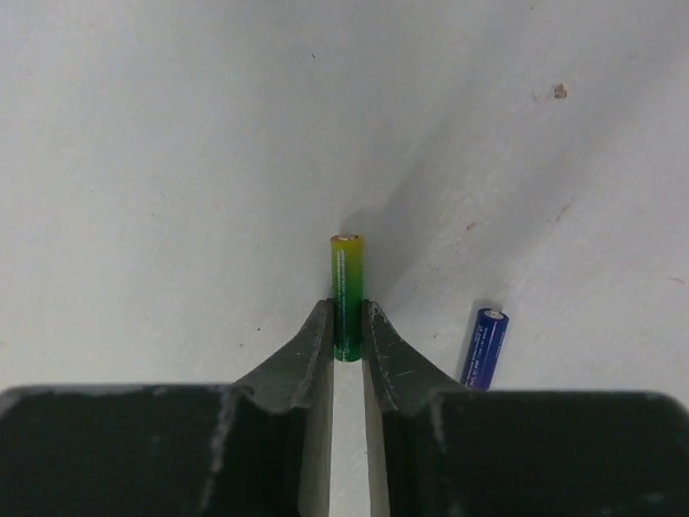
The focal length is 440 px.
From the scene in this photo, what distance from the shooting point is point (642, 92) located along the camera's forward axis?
0.132 meters

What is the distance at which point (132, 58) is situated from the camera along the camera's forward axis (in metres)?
0.138

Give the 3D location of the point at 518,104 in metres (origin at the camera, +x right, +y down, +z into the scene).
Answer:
(0.055, -0.048, 0.135)

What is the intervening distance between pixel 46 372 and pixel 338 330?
0.400 feet

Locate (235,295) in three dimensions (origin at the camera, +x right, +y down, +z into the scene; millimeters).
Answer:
(-39, 14, 158)

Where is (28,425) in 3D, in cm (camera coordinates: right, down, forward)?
(-2.4, 1.3, 3.3)

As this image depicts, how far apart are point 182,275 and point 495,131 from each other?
118mm

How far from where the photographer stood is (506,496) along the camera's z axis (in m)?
0.029

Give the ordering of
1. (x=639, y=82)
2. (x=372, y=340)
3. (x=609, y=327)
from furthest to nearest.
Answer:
(x=609, y=327)
(x=639, y=82)
(x=372, y=340)

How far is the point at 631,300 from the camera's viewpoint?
0.149 metres

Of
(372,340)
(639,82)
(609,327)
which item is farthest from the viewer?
(609,327)

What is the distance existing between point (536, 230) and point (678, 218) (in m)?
0.046

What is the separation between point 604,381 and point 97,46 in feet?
0.684

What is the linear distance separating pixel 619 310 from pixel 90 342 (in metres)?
0.197

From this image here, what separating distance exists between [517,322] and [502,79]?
0.082 meters

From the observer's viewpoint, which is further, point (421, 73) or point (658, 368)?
point (658, 368)

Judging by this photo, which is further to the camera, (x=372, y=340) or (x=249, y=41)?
(x=249, y=41)

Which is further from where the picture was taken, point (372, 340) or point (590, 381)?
point (590, 381)

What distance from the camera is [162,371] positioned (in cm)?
16.9

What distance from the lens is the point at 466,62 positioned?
0.434 feet

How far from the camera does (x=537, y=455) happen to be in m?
0.031

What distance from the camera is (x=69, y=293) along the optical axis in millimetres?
162

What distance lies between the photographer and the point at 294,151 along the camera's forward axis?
0.143m
